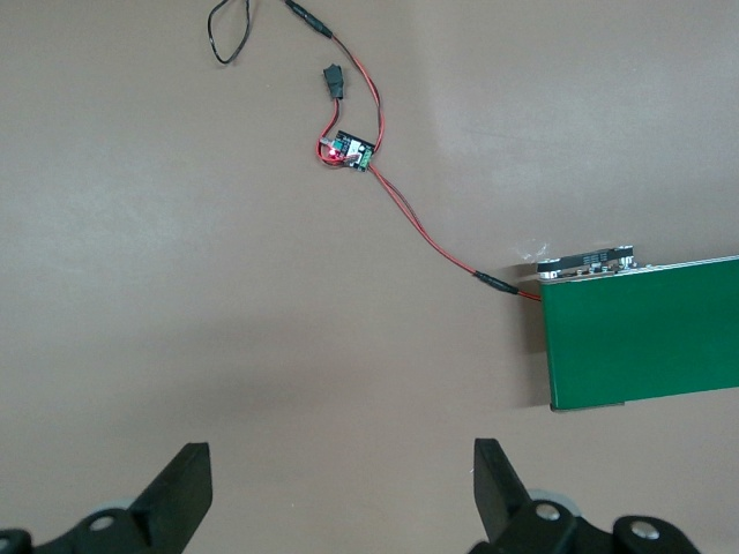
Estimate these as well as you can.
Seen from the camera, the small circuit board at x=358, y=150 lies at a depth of 543 millimeters.
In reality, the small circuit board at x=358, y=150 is 34 millimeters wide.
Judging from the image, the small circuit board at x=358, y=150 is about 49 millimeters long.
